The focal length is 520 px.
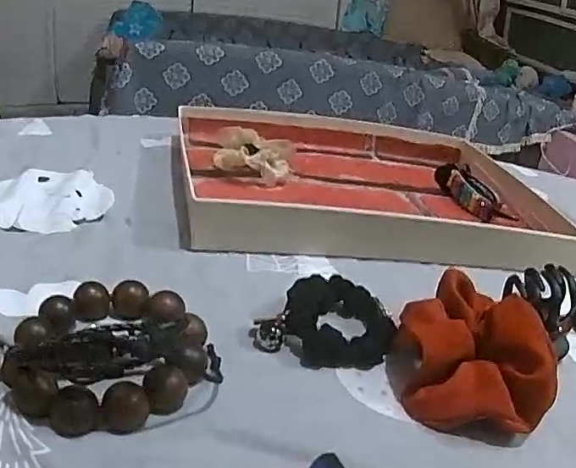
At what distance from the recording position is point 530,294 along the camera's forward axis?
277 millimetres

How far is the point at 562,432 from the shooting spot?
22.9 centimetres

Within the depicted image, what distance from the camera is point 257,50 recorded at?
1.571 metres

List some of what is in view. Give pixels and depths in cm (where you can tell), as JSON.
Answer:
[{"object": "orange scrunchie", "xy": [479, 365], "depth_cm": 22.2}, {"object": "dark patterned clip", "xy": [471, 193], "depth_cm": 46.2}, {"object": "beige fabric flower tie", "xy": [252, 155]}, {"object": "black scrunchie", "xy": [340, 322]}, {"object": "jewelry tray", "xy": [382, 250], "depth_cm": 34.8}]

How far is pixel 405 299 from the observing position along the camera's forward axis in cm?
31.5

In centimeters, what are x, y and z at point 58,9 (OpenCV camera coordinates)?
(-140.5, -156.2, 302.2)

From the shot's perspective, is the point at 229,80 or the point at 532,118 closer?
the point at 229,80

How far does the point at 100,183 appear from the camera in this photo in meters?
0.391

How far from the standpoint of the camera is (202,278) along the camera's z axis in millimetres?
295

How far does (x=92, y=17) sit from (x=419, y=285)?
11.237 feet

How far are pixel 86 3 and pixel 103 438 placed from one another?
352.9 cm

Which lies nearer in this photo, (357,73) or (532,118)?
(357,73)

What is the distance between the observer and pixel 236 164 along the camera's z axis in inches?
16.64

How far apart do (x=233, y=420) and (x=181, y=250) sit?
141mm

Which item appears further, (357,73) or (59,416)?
(357,73)

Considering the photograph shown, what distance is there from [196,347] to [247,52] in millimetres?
1474

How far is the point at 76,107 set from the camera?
3250 mm

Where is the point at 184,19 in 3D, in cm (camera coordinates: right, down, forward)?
(-57.2, -137.2, 307.9)
